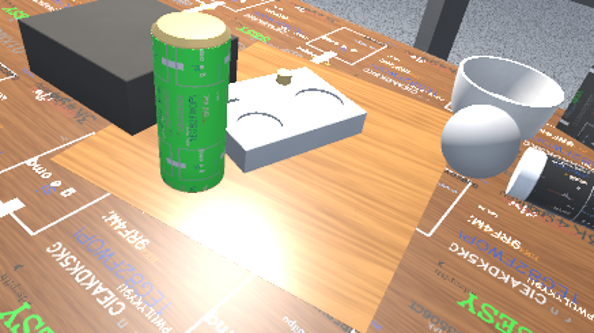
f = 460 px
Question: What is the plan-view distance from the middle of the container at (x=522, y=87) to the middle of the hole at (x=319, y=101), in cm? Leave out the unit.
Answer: 23

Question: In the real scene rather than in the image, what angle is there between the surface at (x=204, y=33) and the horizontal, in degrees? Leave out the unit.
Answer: 2

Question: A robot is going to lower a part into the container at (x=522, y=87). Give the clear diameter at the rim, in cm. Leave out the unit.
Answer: 11

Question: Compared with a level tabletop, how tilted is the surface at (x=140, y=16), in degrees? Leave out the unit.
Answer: 0

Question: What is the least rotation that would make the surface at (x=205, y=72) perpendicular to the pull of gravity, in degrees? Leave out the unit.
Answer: 90

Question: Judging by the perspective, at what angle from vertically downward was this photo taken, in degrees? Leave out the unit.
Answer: 51

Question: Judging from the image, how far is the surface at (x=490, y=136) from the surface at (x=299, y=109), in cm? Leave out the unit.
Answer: 18

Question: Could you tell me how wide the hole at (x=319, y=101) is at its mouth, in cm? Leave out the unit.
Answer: 5

